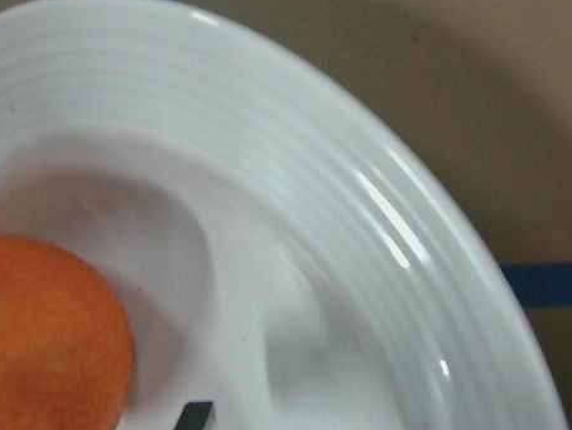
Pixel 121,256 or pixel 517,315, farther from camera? Pixel 121,256
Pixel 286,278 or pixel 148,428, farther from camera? Pixel 148,428
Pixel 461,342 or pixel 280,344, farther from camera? Pixel 280,344
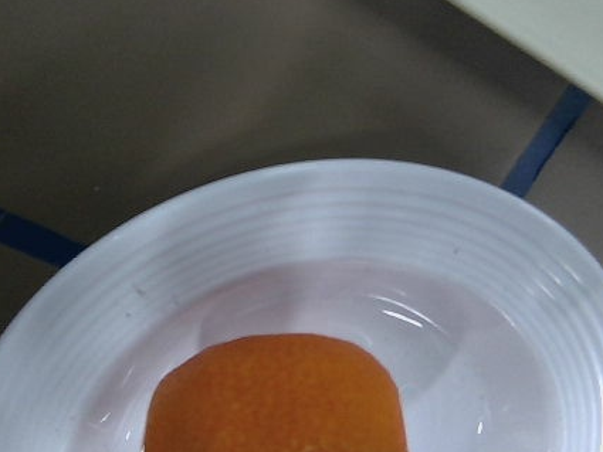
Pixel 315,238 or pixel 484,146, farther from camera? Pixel 484,146
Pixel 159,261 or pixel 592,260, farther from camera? Pixel 592,260
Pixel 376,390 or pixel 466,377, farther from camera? Pixel 466,377
